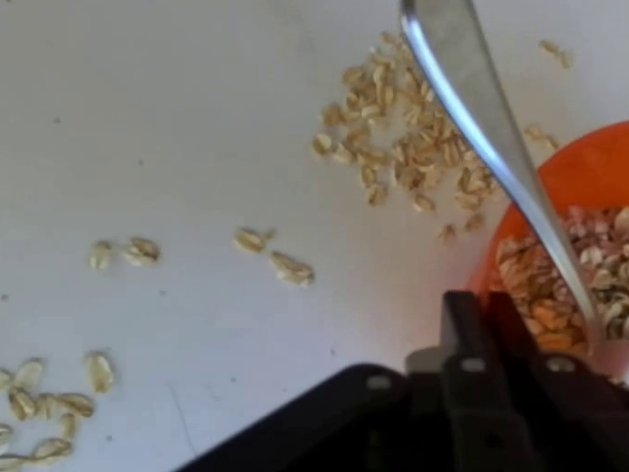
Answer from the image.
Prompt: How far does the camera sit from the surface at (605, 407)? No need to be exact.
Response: 106 millimeters.

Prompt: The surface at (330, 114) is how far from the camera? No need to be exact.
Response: 227 millimeters.

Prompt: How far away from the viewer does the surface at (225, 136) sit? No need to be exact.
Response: 215 millimeters.

